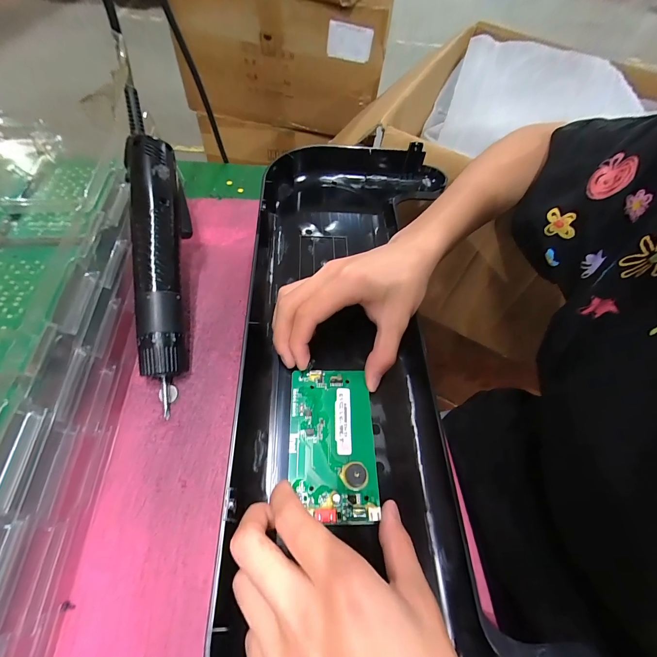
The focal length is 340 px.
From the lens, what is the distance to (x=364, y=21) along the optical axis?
2.459ft

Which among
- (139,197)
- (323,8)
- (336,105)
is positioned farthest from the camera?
(336,105)

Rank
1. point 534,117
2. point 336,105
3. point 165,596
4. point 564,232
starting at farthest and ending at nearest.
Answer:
point 336,105 > point 534,117 > point 564,232 > point 165,596

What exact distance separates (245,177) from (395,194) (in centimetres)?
18.7

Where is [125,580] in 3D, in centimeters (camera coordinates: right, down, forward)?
(-11.9, 14.8, 19.7)

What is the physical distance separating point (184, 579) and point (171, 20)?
427 mm

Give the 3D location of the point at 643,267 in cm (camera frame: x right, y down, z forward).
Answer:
(22.7, -4.4, 24.2)

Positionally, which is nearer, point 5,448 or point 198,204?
point 5,448

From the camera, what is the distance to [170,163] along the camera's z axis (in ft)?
0.923

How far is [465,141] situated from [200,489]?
516 millimetres

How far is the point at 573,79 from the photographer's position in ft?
1.378

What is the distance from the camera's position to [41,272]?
24.5 cm

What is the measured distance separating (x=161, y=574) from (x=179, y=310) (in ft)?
0.571

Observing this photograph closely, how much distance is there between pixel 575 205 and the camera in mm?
293

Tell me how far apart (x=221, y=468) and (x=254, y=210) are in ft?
0.896

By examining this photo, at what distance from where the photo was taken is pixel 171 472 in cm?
23.1

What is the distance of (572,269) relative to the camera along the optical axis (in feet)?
1.033

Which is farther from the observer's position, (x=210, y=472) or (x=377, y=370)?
(x=377, y=370)

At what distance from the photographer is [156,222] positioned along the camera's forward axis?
0.261 meters

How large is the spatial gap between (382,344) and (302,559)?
0.151 meters

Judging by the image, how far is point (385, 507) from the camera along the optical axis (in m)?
0.214

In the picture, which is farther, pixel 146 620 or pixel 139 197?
pixel 139 197

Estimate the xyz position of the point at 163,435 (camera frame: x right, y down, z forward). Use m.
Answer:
(-0.120, 0.078, 0.243)
